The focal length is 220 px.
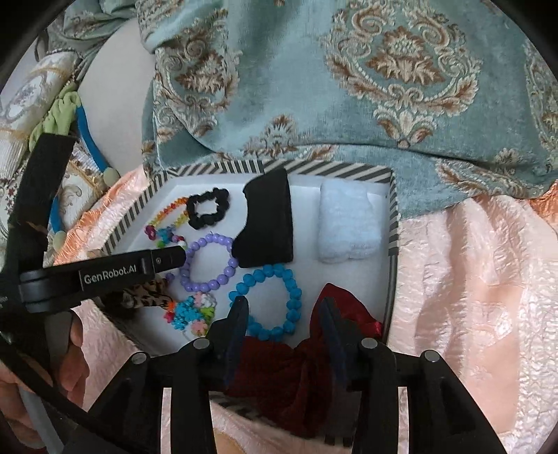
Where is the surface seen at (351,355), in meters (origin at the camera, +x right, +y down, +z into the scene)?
(0.027, 0.041, 0.072)

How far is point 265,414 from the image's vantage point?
0.312 feet

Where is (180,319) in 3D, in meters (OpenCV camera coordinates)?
(-0.086, 0.061, 0.165)

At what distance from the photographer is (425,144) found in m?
0.201

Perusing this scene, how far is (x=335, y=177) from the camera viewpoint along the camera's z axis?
0.215 meters

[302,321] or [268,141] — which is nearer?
[302,321]

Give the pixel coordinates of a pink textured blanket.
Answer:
(471,279)

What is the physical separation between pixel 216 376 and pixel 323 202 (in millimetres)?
153

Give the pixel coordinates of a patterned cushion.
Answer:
[21,105]

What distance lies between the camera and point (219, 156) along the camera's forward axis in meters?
0.314

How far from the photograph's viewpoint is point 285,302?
0.164 m

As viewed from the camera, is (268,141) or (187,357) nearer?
(187,357)

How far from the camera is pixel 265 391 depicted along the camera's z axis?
0.355ft

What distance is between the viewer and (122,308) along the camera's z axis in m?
0.174

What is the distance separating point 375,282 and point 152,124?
0.450 metres

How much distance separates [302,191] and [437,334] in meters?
0.194

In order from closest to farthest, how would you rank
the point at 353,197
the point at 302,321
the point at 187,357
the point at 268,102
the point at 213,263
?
1. the point at 187,357
2. the point at 302,321
3. the point at 353,197
4. the point at 213,263
5. the point at 268,102

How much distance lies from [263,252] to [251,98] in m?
0.238

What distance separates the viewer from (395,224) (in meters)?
0.147
